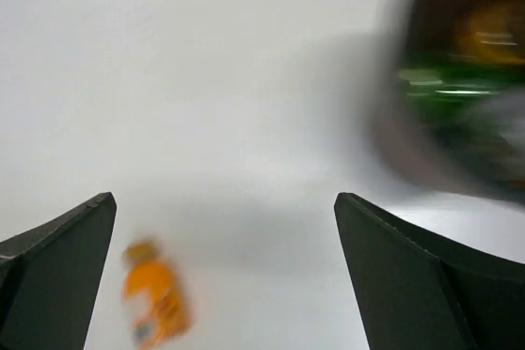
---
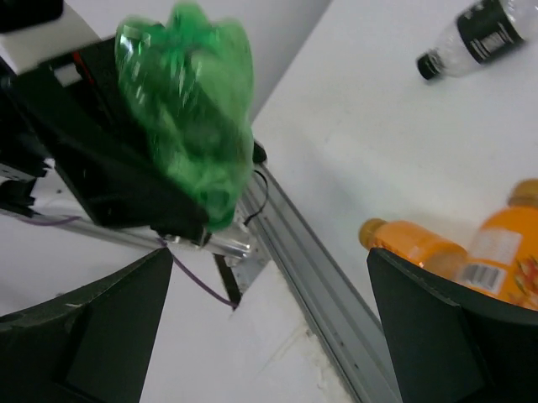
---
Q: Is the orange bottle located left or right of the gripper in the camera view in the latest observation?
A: right
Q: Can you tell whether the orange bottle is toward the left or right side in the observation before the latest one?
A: left
